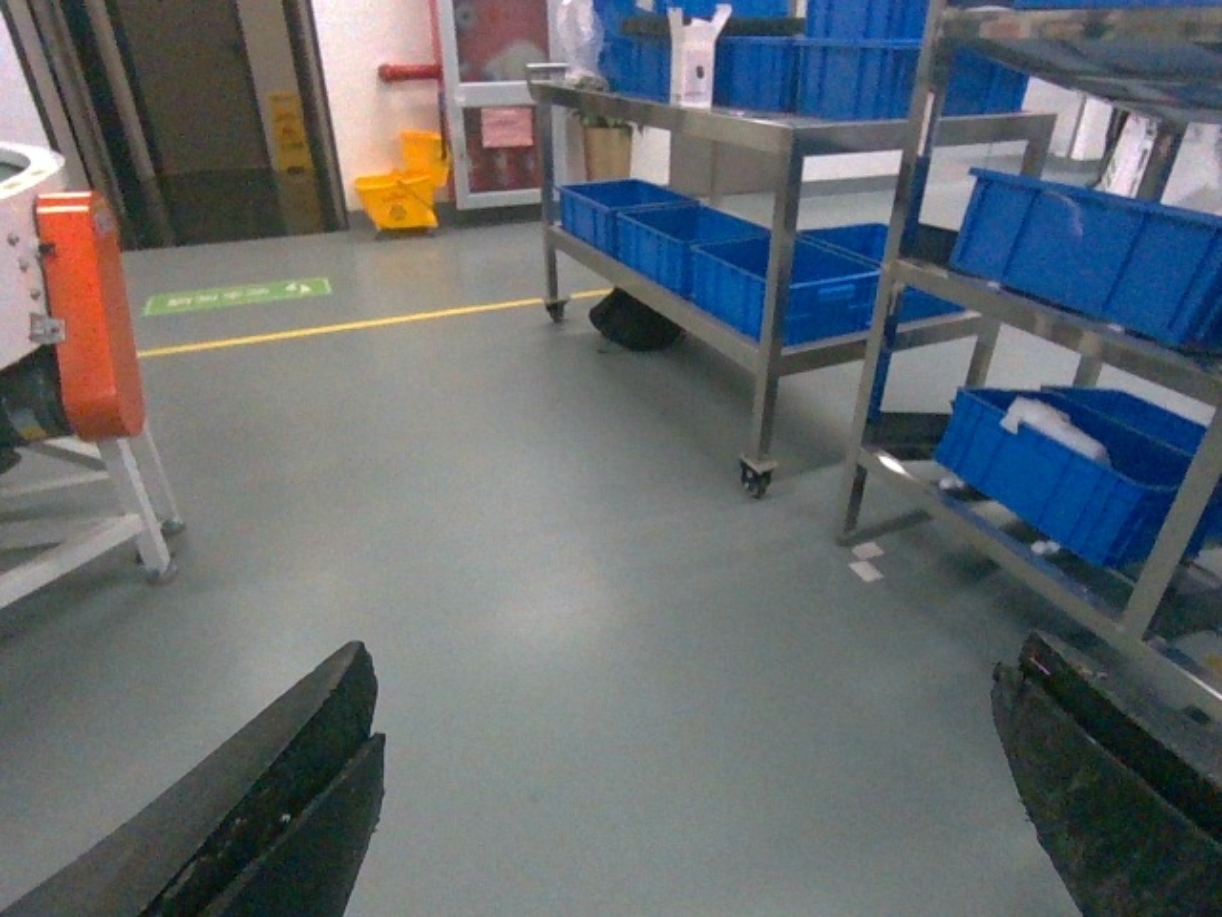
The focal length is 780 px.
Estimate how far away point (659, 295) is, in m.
2.250
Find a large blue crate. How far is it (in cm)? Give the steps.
Position in the image: (1127, 262)
Edge pixels: (1083, 313), (1110, 195)
Span in the image = √((1110 − 1083)² + (313 − 195)²) = 121 px
Physical span ≈ 17.4 cm
Distance from the camera = focal length × physical span / span in the image = 780 × 17.4 / 121 = 112.2 cm
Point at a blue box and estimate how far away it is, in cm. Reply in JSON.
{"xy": [833, 287], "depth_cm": 183.2}
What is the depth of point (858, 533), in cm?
185.6
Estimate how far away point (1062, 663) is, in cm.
8.9
